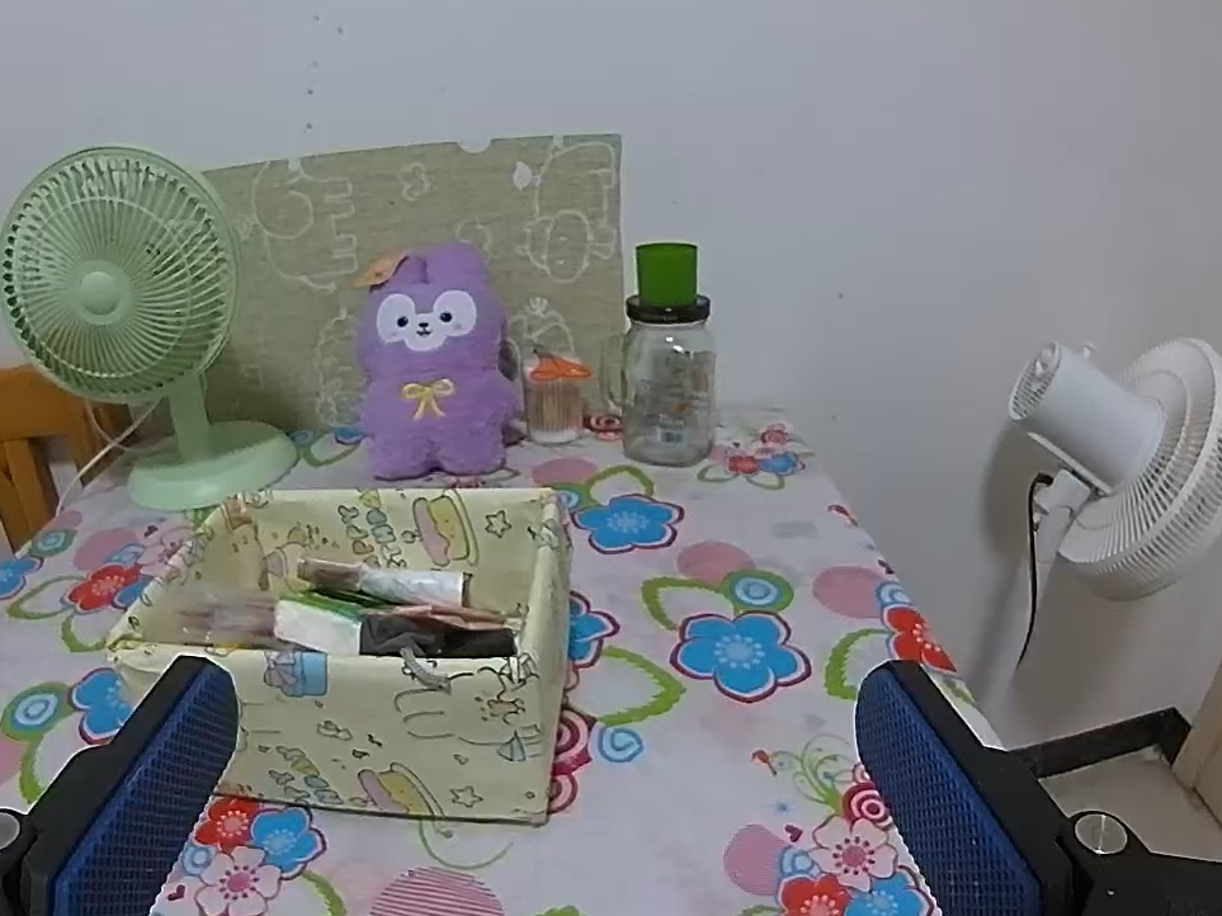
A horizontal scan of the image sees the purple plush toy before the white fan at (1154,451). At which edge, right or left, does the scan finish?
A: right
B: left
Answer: A
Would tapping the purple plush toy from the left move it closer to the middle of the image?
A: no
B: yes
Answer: B
